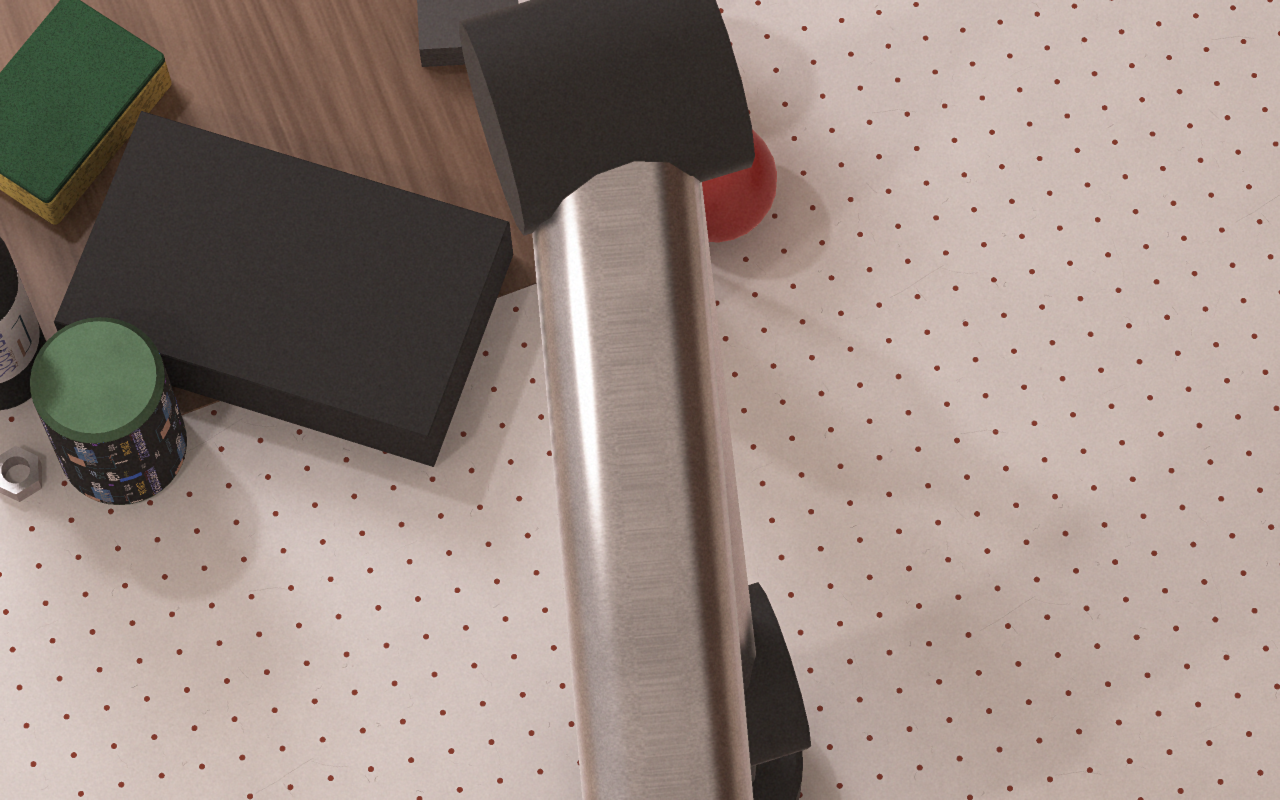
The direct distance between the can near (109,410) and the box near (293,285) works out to 0.15 metres.
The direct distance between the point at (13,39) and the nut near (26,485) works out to 0.29 metres.
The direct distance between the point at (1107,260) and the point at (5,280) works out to 0.64 metres.
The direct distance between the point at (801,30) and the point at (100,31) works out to 0.41 metres.
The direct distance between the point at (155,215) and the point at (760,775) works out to 0.48 metres.
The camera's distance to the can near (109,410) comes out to 2.21 metres.
